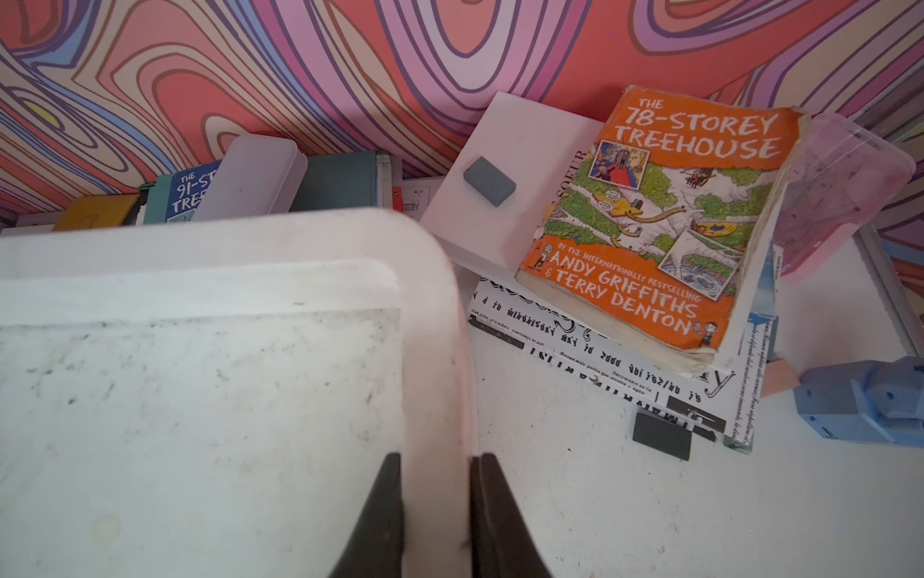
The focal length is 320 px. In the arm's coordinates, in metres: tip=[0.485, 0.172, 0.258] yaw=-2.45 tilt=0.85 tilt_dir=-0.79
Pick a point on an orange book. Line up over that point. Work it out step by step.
Orange book: at (660, 225)
Where the gripper would land: (448, 473)
Offset right in the image: about 0.144 m
Offset up in the image: about 0.141 m
Image right, in the arm's axes = (cos(yaw), sin(yaw)) = (cos(-2.45), sin(-2.45)) = (-0.770, -0.638)
Image up, in the arm's axes = (-sin(yaw), cos(yaw)) = (0.638, -0.770)
Move = offset right * image right + offset up * image up = 0.144 * (-0.770, -0.638) + 0.141 * (0.638, -0.770) = (-0.021, -0.200) m
Goal = tip + move = (0.485, 0.172) + (-0.021, -0.200) = (0.464, -0.028) m
Length of the move = sqrt((-0.021)^2 + (-0.200)^2) = 0.201 m
Lined up before moving (within 0.02 m)? 0.201 >= 0.02, so no
